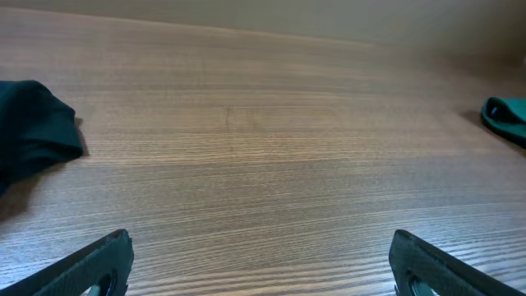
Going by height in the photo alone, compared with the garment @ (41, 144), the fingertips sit lower.
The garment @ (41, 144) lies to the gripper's left.
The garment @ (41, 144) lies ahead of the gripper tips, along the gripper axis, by 15.0 cm.
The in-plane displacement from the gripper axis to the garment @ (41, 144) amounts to 20.6 cm to the left and 3.2 cm down.
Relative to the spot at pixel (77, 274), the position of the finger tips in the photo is higher.
